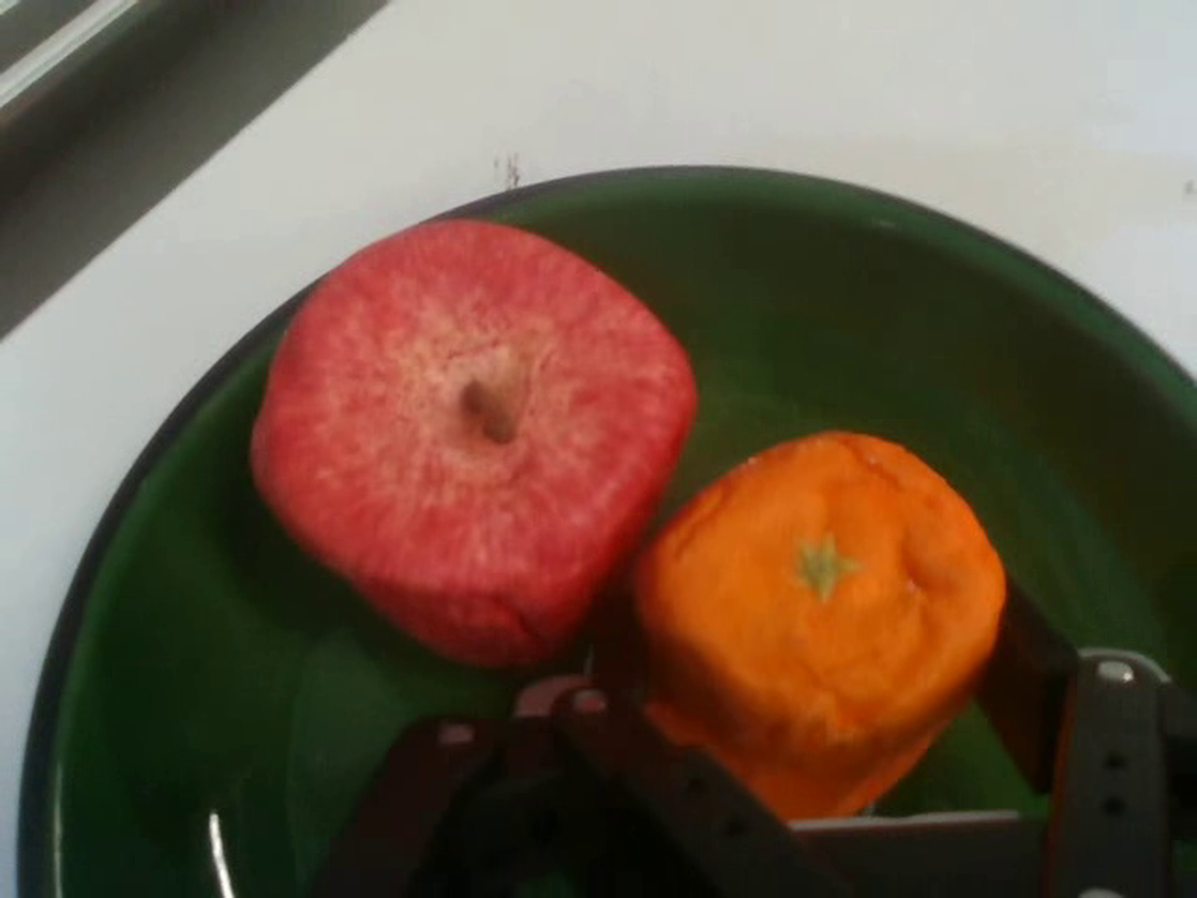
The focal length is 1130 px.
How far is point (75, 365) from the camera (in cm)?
24.0
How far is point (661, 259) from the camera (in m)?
0.238
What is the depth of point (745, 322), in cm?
24.3
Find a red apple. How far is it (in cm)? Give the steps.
Pixel: (468, 433)
Endpoints: (298, 314), (633, 538)
Span in the image = sqrt((633 - 298)**2 + (538 - 314)**2) = 403 px
Physical span ~ 6.6 cm
Distance from the camera = focal length * physical span / span in the image = 1130 * 6.6 / 403 = 18.5 cm
